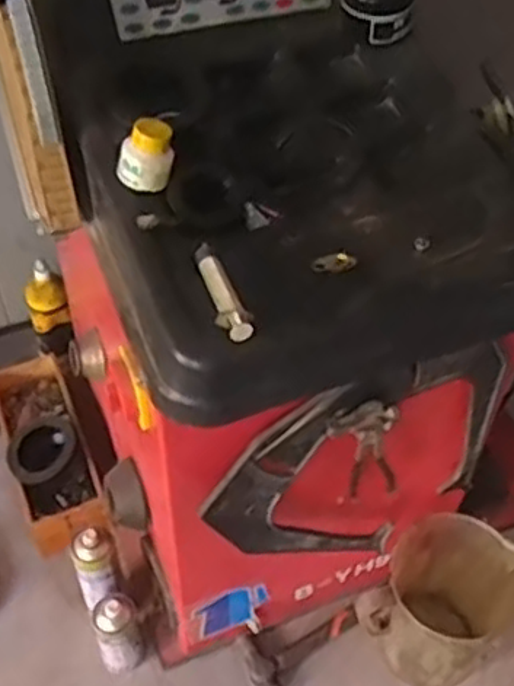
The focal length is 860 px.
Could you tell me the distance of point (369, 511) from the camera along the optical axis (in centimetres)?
121.9

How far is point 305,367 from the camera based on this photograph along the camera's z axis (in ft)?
2.631

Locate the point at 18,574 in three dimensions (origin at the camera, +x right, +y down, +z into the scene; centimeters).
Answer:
(-38.3, 37.2, 138.9)

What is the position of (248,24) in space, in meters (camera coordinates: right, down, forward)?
(-0.010, -0.384, 1.035)

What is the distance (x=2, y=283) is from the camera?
1565mm

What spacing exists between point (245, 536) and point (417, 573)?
0.374m

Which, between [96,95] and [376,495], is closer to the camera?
[96,95]

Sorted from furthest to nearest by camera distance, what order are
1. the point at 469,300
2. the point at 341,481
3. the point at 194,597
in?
the point at 194,597 > the point at 341,481 > the point at 469,300

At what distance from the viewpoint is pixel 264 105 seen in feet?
3.317

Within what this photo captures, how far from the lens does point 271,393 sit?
81.8 centimetres

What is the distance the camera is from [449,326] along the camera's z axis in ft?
2.849

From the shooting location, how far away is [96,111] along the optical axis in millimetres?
910

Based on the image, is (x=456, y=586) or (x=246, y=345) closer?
(x=246, y=345)

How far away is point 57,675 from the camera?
131.7 centimetres

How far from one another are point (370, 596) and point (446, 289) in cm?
52.1

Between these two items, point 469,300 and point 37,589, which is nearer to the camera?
point 469,300

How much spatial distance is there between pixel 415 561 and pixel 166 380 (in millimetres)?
645

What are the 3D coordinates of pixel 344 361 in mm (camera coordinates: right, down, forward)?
(84, 18, 824)

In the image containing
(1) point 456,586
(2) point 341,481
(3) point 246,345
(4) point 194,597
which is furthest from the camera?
(1) point 456,586

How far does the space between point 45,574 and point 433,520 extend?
0.626 metres

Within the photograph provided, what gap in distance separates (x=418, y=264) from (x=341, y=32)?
1.218ft

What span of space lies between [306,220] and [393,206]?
9.3cm

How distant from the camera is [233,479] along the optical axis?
3.111ft
